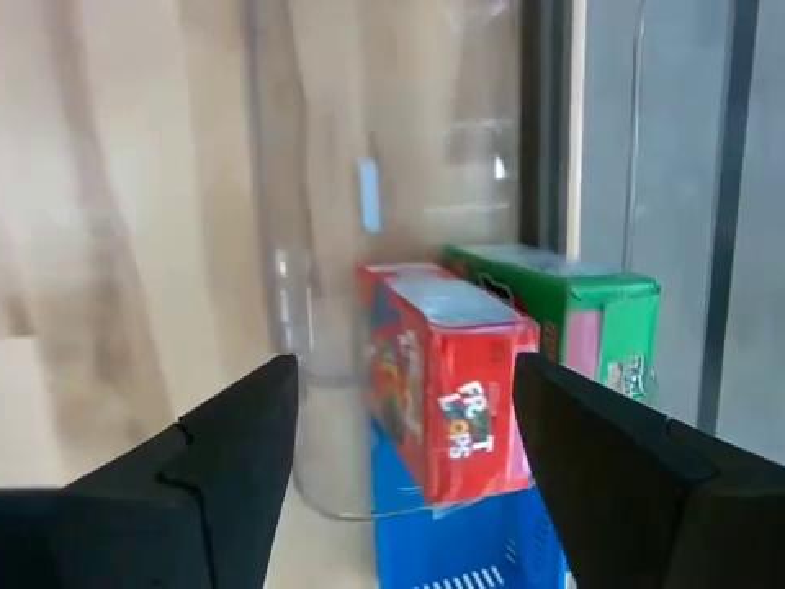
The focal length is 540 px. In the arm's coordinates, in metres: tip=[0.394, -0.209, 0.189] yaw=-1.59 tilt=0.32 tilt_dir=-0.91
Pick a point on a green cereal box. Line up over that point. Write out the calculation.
Green cereal box: pixel (591, 303)
Where the gripper would land: (299, 273)
Gap right in the image ≈ 0.092 m
Gap up in the image ≈ 0.002 m
Image right, in the arm's axes = (cos(yaw), sin(yaw)) = (cos(-1.59), sin(-1.59)) = (-0.019, -1.000)
Image up, in the arm's axes = (-sin(yaw), cos(yaw)) = (1.000, -0.019)
Move = gap right · image right + gap up · image up = 0.092 · (-0.019, -1.000) + 0.002 · (1.000, -0.019) = (0.000, -0.092) m
Goal = tip + move = (0.394, -0.209) + (0.000, -0.092) = (0.394, -0.301) m
Distance to move = √(0.000² + (-0.092)²) = 0.092 m
Lined up to begin with (within 0.02 m)? 0.092 ≥ 0.02, so no
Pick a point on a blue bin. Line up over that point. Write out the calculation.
Blue bin: pixel (481, 545)
Where the gripper would land: (299, 273)
Gap right in the image ≈ 0.122 m
Gap up in the image ≈ -0.191 m
Image right, in the arm's axes = (cos(yaw), sin(yaw)) = (cos(-1.59), sin(-1.59)) = (-0.019, -1.000)
Image up, in the arm's axes = (-sin(yaw), cos(yaw)) = (1.000, -0.019)
Move = gap right · image right + gap up · image up = 0.122 · (-0.019, -1.000) + (-0.191) · (1.000, -0.019) = (-0.193, -0.118) m
Goal = tip + move = (0.394, -0.209) + (-0.193, -0.118) = (0.201, -0.327) m
Distance to move = √((-0.193)² + (-0.118)²) = 0.226 m
Lined up to begin with (within 0.02 m)? 0.226 ≥ 0.02, so no
